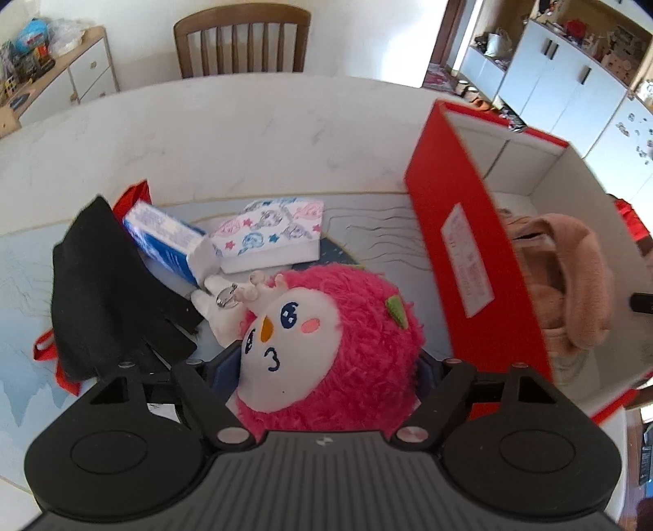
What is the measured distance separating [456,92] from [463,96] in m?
0.085

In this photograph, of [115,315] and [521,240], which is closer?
[115,315]

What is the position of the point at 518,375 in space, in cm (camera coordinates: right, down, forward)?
(6.2, 3.3, 8.0)

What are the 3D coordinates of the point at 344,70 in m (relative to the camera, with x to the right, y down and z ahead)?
(0.078, -0.816, 1.041)

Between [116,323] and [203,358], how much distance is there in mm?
74

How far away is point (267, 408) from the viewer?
0.361 ft

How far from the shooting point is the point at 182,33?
665 millimetres

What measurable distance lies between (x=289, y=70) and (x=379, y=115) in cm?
75.1

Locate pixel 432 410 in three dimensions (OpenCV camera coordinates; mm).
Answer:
(27, 35, 68)

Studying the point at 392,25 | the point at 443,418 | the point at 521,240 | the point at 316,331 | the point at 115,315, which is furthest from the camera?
the point at 392,25

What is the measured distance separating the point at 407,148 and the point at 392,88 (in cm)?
18.5

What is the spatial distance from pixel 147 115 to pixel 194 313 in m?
0.334

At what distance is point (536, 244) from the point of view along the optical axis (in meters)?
0.236

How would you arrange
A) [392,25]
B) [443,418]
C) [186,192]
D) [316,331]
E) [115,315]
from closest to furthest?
1. [443,418]
2. [316,331]
3. [115,315]
4. [186,192]
5. [392,25]

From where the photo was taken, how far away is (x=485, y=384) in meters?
0.082

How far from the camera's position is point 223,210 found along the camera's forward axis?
0.276 meters

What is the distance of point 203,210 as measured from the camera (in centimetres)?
27.3

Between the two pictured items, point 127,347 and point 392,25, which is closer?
point 127,347

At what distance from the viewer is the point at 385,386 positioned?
10.8cm

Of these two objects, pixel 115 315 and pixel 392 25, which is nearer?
pixel 115 315

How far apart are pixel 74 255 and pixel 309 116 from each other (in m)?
0.325

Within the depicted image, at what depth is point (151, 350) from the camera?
200 mm

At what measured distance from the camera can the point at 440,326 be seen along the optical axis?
241 millimetres
